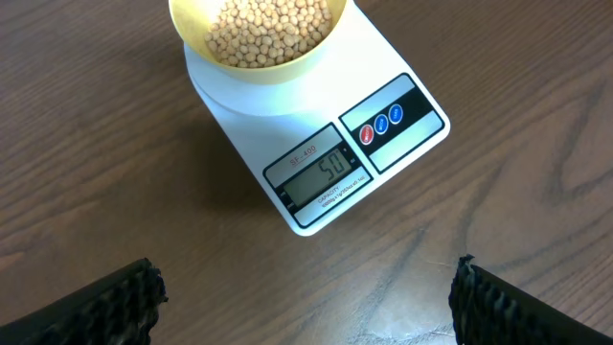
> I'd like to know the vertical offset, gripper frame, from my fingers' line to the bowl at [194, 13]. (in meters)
0.077 m up
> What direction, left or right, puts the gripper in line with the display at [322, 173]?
Right
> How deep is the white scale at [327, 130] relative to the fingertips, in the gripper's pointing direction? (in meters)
About 0.162 m
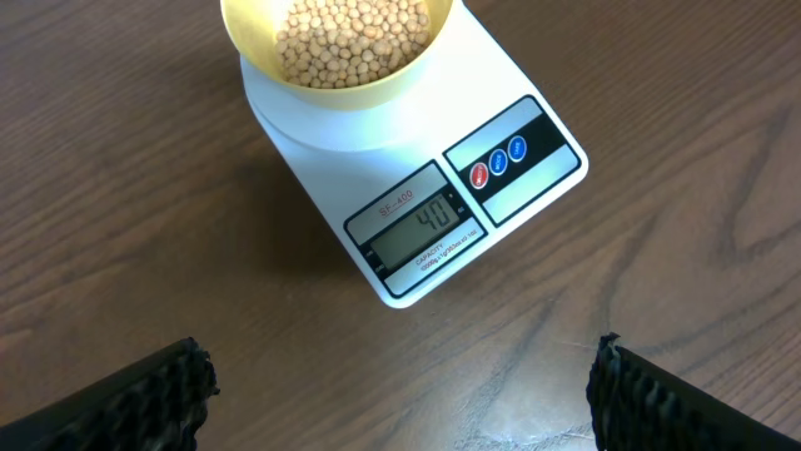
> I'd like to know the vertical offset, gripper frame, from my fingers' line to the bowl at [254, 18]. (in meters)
0.077 m up
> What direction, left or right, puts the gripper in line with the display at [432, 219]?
Right
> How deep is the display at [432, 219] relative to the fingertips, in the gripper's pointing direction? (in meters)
About 0.147 m
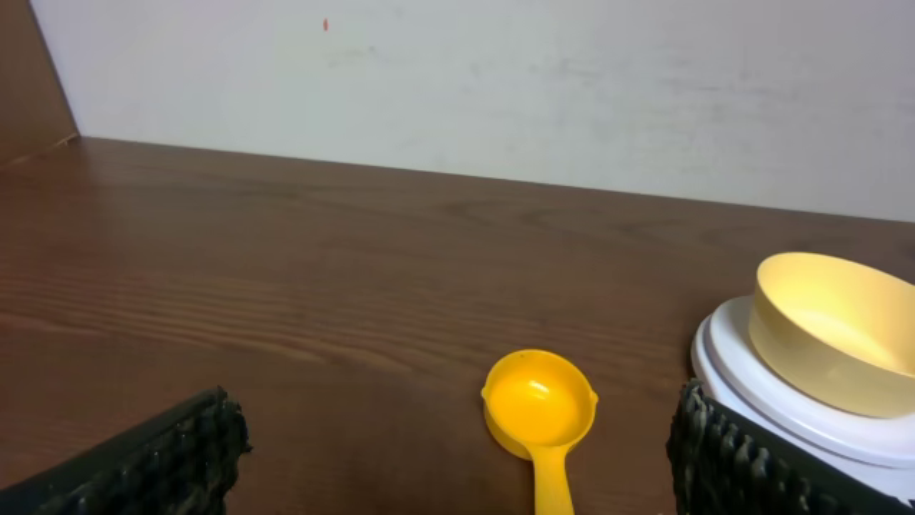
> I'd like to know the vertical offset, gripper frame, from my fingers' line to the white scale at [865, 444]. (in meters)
0.134 m down
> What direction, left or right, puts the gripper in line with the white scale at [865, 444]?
Right
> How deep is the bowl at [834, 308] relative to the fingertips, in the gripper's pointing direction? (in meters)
About 0.203 m
